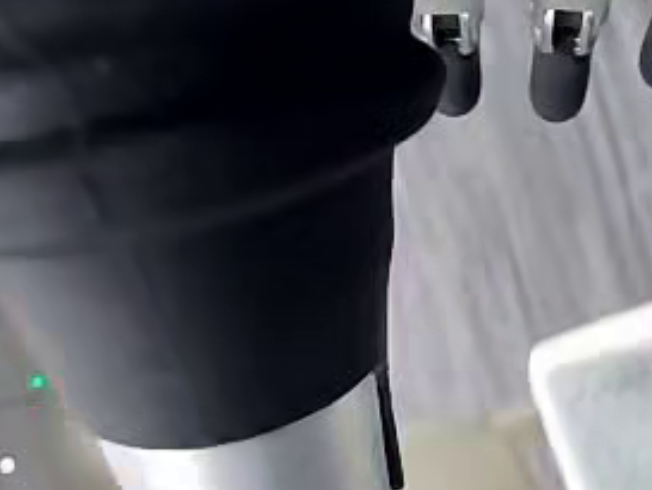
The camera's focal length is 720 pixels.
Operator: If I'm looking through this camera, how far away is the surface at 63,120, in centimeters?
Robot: 4.9
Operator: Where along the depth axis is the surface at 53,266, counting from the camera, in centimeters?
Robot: 5.7
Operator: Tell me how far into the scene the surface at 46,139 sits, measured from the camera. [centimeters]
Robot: 5.0
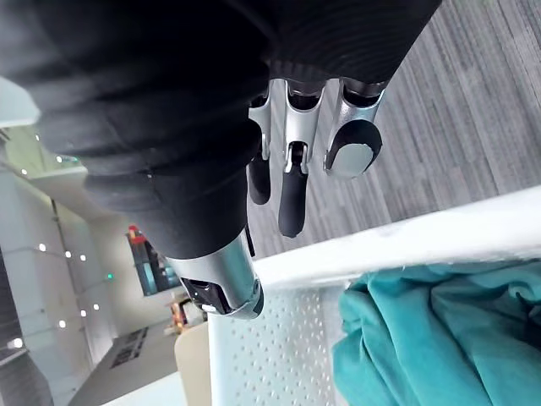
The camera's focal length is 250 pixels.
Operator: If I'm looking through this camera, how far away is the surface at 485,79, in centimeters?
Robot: 50.4
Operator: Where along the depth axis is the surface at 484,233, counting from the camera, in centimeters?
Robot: 10.5
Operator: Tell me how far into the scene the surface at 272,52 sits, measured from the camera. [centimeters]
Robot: 5.3
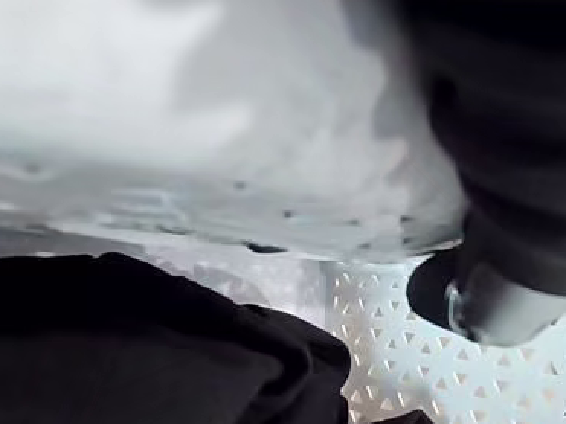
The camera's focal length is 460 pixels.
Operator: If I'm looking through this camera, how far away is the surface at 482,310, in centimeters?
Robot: 9.0
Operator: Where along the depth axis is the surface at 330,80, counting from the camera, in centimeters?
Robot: 6.4
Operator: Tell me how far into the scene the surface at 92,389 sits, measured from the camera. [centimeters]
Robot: 7.8
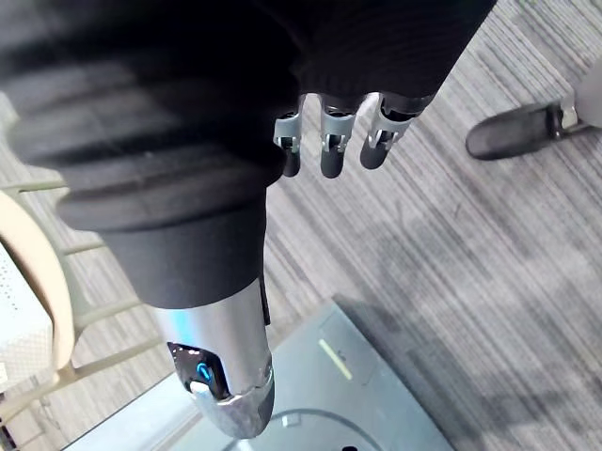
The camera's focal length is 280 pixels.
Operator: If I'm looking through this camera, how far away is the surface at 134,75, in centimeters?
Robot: 3.7
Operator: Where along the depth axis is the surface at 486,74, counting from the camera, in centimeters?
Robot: 48.7
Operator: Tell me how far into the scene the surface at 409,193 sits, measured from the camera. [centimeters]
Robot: 57.2
